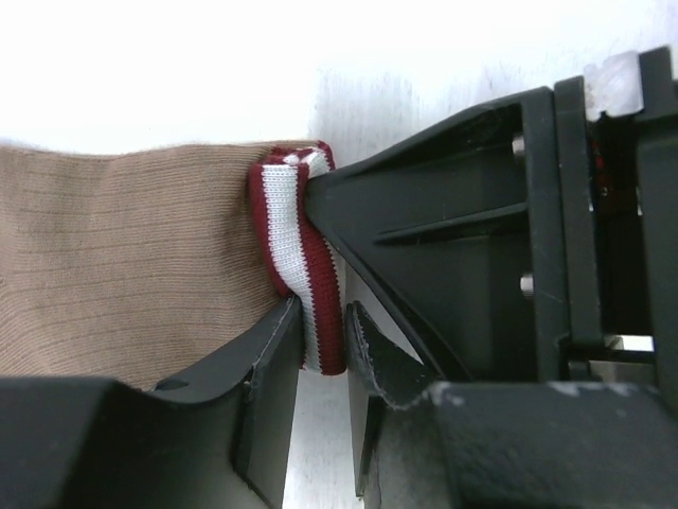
The side-to-side move that centers the gripper on the tan knit is 6.0 cm to the left.
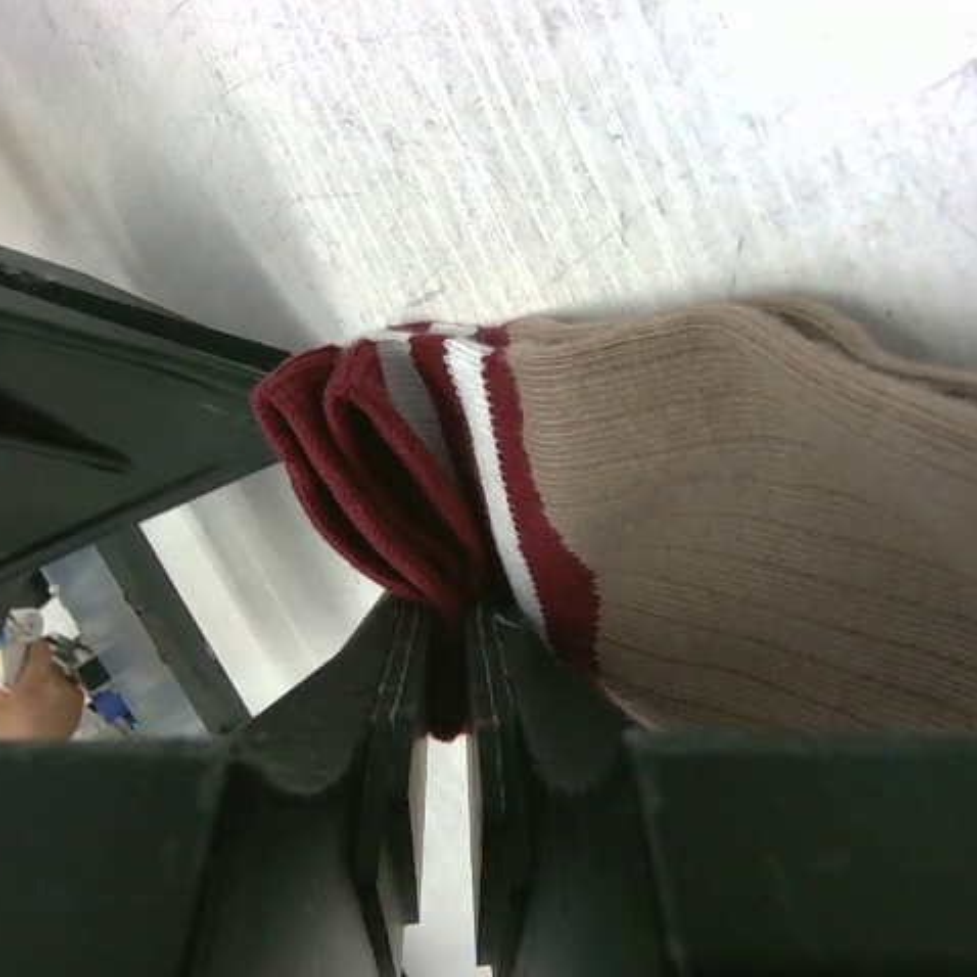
The side-to-side move that centers the gripper on the tan knit is 4.3 cm to the right.
